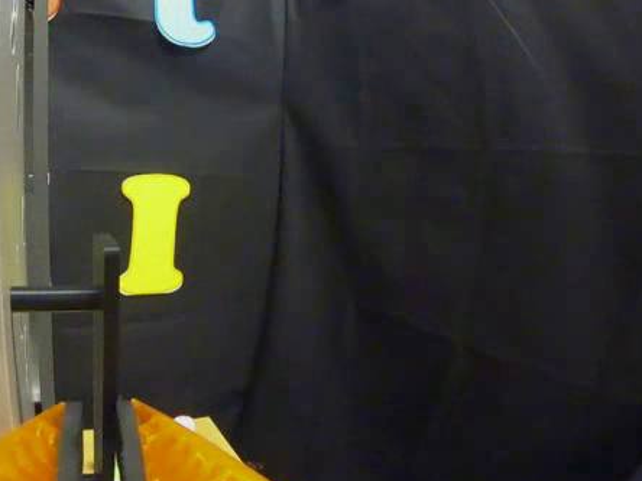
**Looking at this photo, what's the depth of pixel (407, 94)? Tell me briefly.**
91.0 centimeters.

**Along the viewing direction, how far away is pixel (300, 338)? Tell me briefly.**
Approximately 121.5 centimeters.

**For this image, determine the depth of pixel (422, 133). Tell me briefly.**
89.7 centimeters.

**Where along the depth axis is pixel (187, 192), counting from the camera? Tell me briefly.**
Looks like 104.2 centimeters.

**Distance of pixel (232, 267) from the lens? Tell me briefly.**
Somewhere near 117.7 centimeters.

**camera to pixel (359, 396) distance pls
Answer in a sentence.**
I'd estimate 105.1 centimeters.

